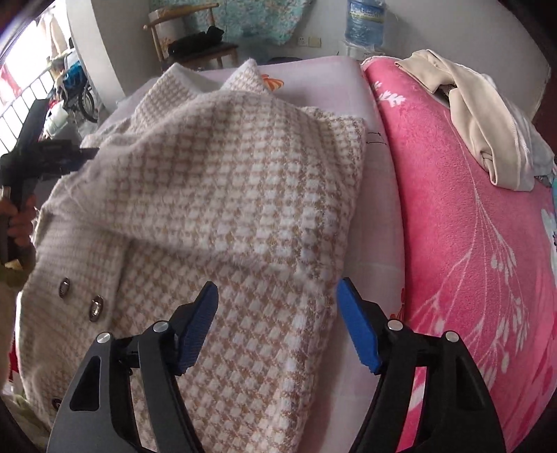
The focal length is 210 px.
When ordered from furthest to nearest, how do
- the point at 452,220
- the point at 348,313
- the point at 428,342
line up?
1. the point at 452,220
2. the point at 348,313
3. the point at 428,342

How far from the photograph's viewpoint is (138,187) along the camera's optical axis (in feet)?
0.510

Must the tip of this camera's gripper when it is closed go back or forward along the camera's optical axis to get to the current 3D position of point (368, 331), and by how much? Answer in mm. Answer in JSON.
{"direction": "back", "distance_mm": 58}

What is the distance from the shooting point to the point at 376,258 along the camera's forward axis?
152 millimetres

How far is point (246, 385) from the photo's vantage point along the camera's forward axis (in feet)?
0.395

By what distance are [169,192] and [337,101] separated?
250 millimetres

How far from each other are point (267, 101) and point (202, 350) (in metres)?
0.217

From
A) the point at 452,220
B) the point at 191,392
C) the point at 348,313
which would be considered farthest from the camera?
the point at 452,220

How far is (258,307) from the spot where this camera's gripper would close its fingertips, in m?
0.026

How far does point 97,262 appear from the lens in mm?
163

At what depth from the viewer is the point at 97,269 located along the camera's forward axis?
0.159 metres

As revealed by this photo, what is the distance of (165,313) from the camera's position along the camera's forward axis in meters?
0.145

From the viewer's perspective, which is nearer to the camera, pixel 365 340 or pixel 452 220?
pixel 365 340

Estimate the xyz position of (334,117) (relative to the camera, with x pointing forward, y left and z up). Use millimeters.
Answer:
(213, -66, 128)

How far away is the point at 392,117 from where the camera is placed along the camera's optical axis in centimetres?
23.8

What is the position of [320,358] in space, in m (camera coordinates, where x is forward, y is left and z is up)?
(0.117, -0.028, -0.081)

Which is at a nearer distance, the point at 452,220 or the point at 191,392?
the point at 191,392

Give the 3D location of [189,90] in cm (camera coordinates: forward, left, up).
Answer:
(27.6, 14.2, 22.9)

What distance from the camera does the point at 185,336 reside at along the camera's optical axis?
0.067 metres

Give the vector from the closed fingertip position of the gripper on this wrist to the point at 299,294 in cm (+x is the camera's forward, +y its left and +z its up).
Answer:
(1.0, -1.5, -0.6)

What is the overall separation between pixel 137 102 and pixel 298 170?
491mm

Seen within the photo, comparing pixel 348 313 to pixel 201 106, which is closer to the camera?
pixel 348 313

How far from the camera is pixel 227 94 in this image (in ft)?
0.559

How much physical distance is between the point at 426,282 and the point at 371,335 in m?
0.117

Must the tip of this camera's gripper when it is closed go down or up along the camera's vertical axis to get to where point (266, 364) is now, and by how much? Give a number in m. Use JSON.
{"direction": "down", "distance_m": 0.055}

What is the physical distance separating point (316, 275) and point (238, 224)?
6.1 cm

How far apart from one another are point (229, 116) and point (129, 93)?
5.143 feet
